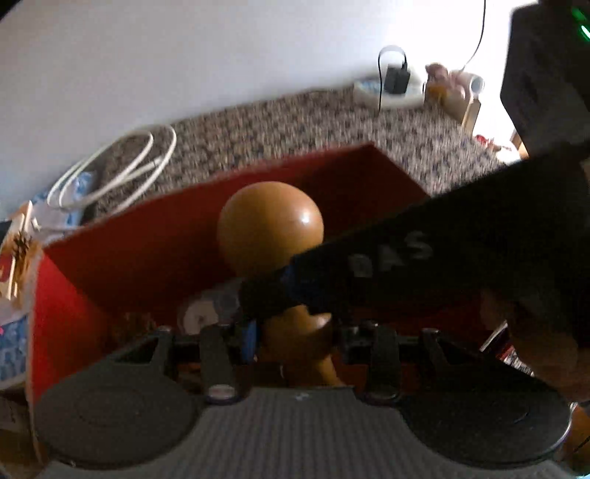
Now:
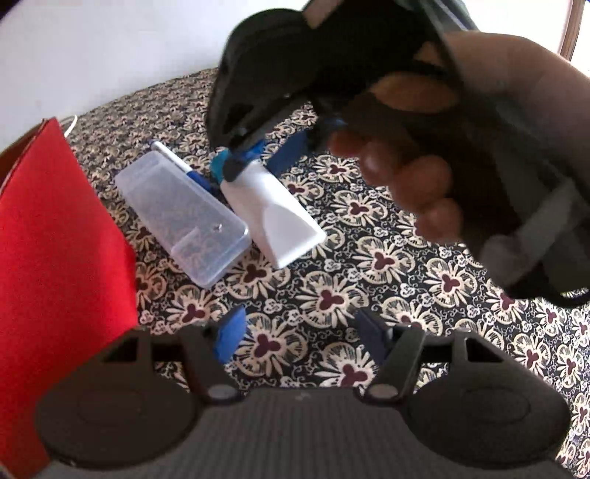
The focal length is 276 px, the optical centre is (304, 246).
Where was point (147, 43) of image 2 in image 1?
[237, 67]
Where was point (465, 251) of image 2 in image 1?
hidden
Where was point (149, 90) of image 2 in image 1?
[242, 110]
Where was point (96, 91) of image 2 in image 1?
[182, 105]
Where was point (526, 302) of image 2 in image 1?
hidden
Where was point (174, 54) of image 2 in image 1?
[260, 80]
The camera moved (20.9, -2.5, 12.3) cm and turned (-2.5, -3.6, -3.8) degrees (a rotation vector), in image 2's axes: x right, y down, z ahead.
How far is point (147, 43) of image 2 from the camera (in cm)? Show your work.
In image 1: (237, 67)
Lens distortion: too large to triangulate
Estimated depth ≈ 34.4 cm
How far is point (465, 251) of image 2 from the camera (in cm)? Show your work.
In image 1: hidden, so can't triangulate
Estimated depth ≈ 19.1 cm
